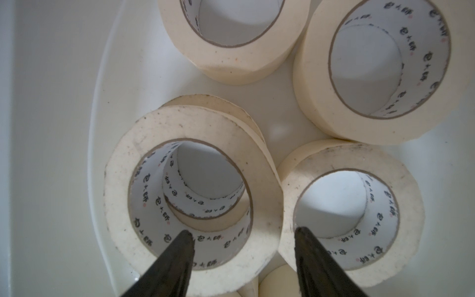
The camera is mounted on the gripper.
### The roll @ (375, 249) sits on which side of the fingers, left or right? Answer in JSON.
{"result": "right"}

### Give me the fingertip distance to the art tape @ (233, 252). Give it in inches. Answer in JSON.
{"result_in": 0.7}

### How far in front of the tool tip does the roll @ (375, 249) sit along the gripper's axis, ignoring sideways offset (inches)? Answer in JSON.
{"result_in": 1.1}

